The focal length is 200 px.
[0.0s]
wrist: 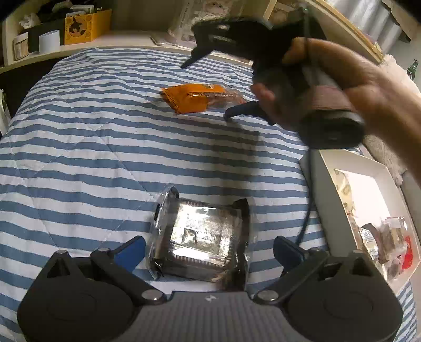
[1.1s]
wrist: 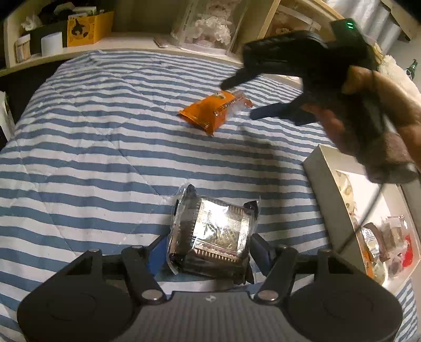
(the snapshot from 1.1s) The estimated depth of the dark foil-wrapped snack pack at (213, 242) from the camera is 5.4 inches.
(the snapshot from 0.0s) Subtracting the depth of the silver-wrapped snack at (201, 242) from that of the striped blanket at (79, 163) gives 1.1 inches.
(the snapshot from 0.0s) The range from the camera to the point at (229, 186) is 8.8 inches.
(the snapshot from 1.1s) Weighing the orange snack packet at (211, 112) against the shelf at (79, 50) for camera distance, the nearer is the orange snack packet.
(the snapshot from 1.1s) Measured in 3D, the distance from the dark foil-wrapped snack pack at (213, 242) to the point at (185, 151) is 5.2 inches.
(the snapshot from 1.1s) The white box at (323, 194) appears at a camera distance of 10.5 inches.
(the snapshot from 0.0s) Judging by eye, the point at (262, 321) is 1.9 inches from the camera.
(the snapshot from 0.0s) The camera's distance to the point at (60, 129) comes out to 6.9 inches.
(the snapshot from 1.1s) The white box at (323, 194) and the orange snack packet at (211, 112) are 8.2 inches apart.
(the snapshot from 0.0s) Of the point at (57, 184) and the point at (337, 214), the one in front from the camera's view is the point at (57, 184).
